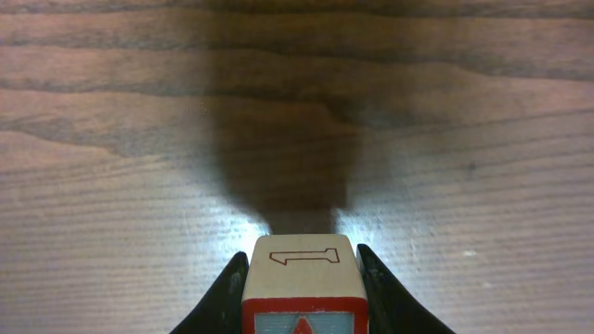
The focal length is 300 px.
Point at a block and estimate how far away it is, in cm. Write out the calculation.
Location: (303, 298)
Endpoints: (245, 284), (363, 284)
Size in the image = 363 - 245 = 118 px
Real size ≈ 3.0 cm
Depth = focal length × real size / size in the image = 300 × 3.0 / 118 = 7.6 cm
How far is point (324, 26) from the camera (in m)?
0.094
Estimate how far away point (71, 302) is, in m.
0.129
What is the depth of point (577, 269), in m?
0.117
